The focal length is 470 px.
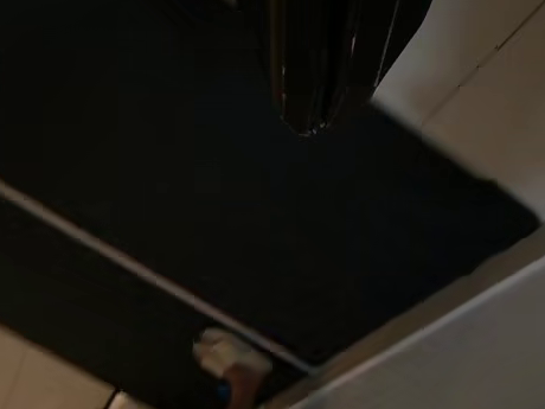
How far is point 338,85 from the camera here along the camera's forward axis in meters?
0.08

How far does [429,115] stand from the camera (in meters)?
0.90

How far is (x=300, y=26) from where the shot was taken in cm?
7.2

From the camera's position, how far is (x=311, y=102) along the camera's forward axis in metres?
0.09

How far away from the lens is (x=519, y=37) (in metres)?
0.81

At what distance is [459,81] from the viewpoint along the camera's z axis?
0.86 m

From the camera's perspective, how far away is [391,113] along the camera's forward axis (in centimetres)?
91.4

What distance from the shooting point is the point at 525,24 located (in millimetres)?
802
